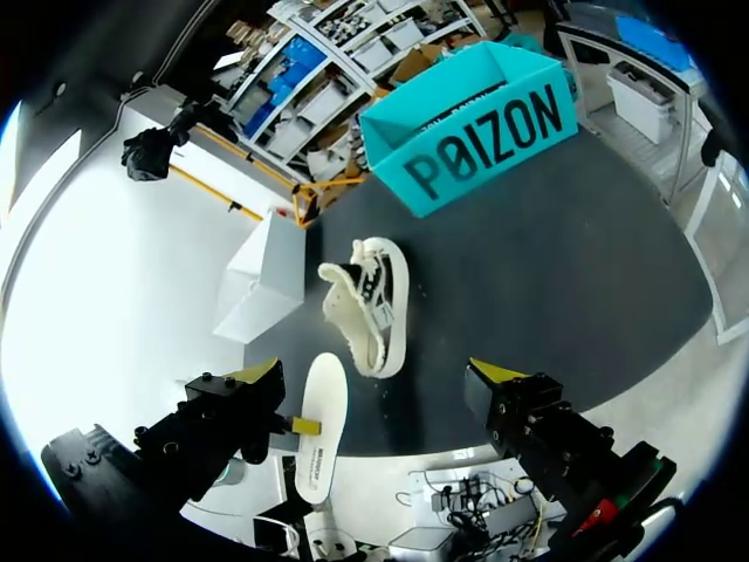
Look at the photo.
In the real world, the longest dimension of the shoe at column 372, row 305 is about 9 in.
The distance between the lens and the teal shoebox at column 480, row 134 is 13 in.
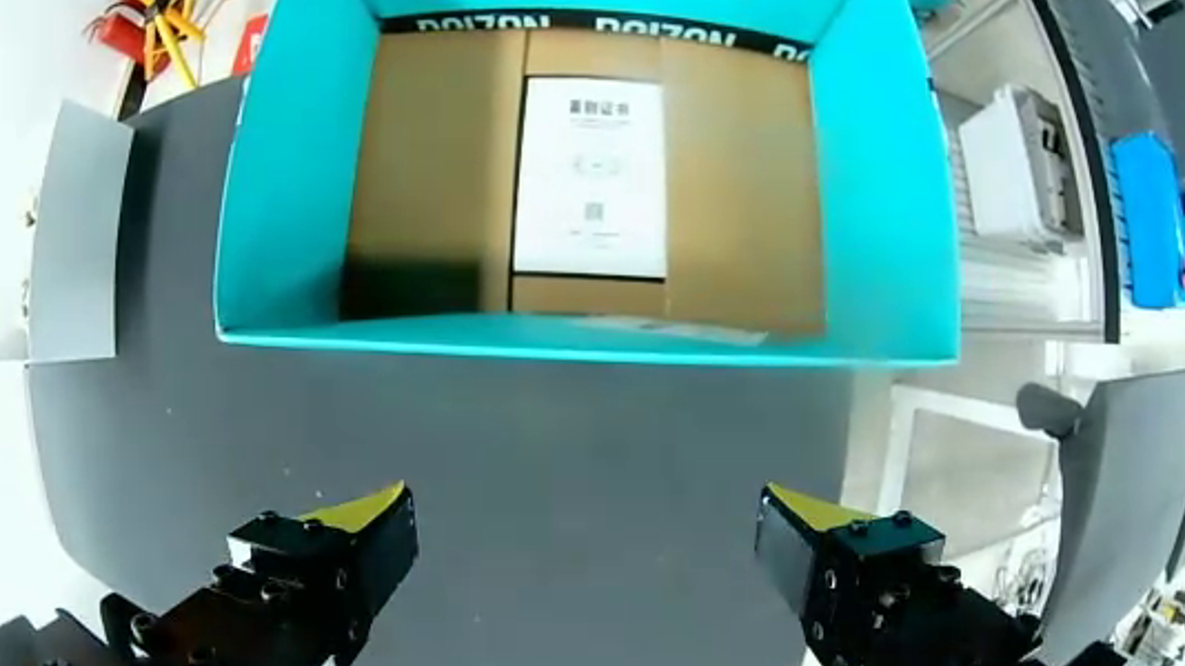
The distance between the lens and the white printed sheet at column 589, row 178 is 14 in.
